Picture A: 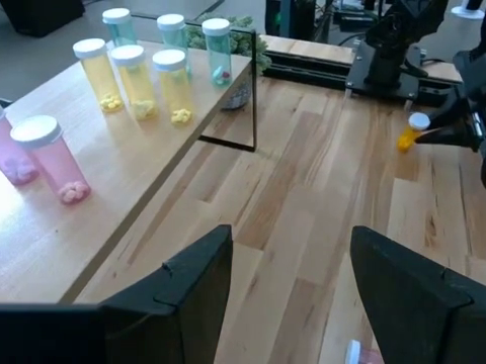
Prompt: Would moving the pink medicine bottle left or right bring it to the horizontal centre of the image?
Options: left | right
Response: right

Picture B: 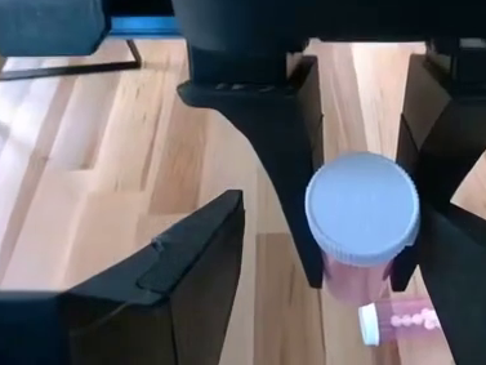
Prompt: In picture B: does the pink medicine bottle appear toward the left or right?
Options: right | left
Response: right

